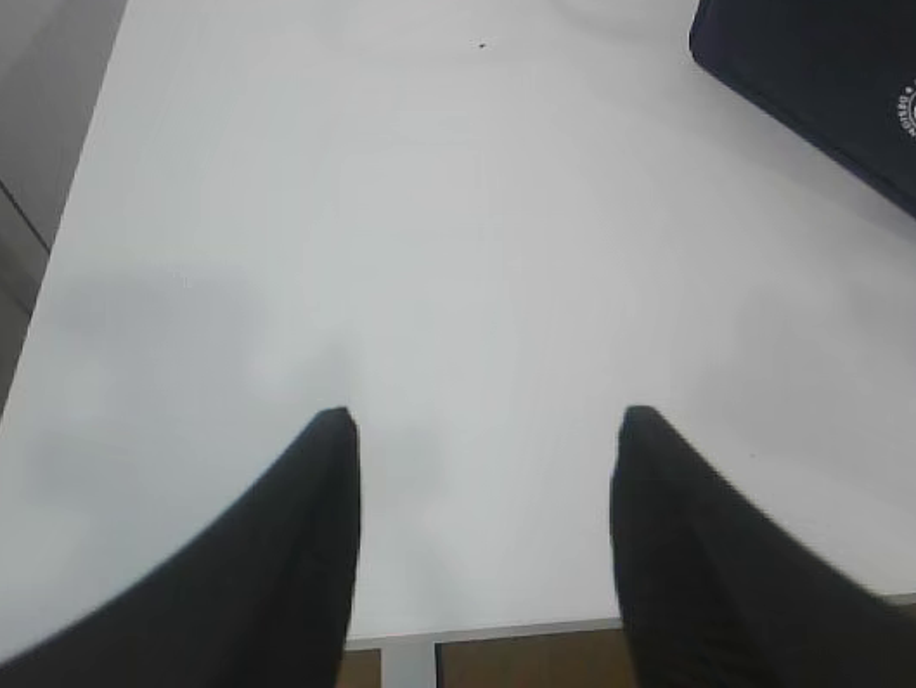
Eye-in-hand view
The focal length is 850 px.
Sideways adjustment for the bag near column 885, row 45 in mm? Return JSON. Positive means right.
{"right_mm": 170}
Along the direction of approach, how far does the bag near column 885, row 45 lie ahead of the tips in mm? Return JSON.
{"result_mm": 264}
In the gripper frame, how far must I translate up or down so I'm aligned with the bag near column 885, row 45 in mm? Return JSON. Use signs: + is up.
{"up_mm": 21}
